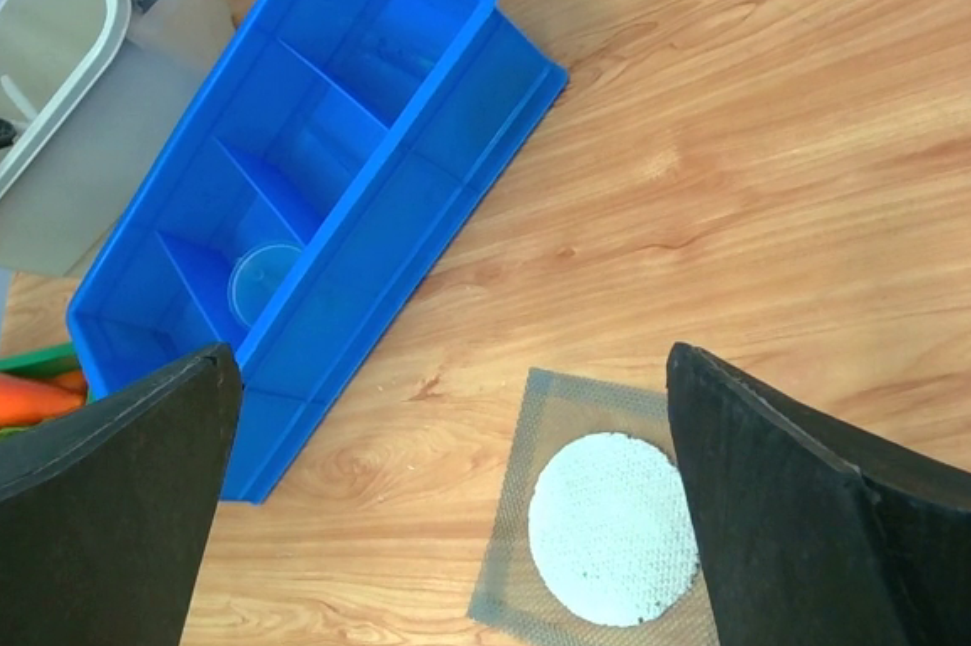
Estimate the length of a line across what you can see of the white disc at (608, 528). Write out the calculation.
Actual size ≈ 8.4 cm
Endpoints: (585, 436), (633, 625)
Size in pixels = sqrt((633 - 585)^2 + (625 - 436)^2) = 195 px
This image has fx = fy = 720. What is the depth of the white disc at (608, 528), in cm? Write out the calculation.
Distance from the camera = focal length * actual size / size in pixels = 720 * 8.4 / 195 = 31.0 cm
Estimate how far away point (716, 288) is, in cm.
33.1
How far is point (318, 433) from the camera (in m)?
0.46
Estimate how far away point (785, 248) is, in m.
0.32
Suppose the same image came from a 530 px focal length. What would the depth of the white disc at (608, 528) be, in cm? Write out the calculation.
Distance from the camera = focal length * actual size / size in pixels = 530 * 8.4 / 195 = 22.8 cm
